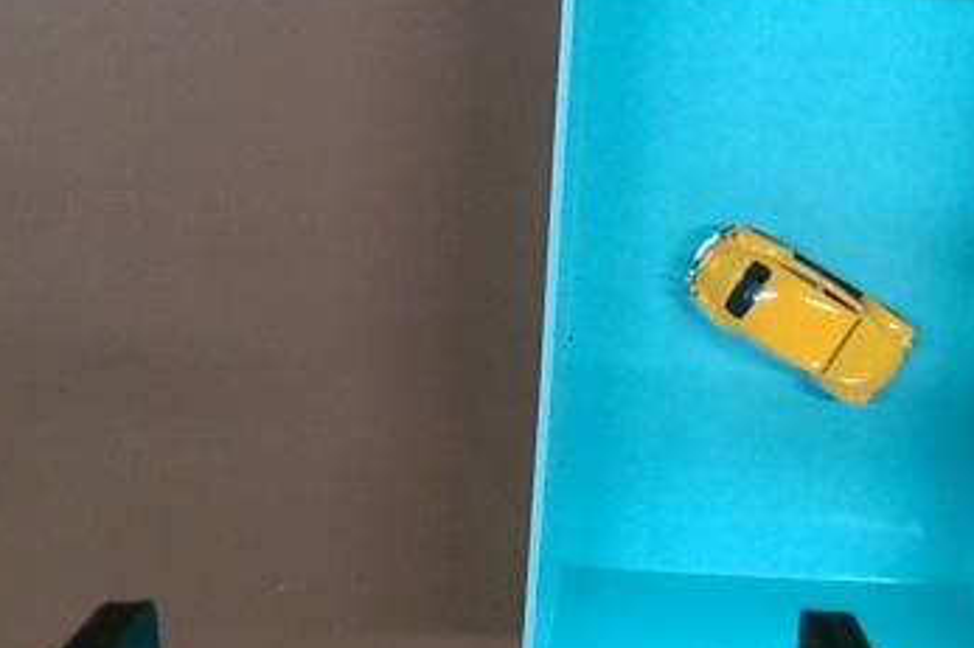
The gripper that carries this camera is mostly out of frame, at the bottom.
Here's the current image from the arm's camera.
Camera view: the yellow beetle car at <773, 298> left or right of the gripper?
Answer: Horizontally, the yellow beetle car at <773, 298> is offset from the gripper to the right.
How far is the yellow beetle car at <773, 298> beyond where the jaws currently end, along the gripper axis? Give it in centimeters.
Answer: Looking down the gripper's axis, the fingertips are behind the yellow beetle car at <773, 298> by 31.2 cm.
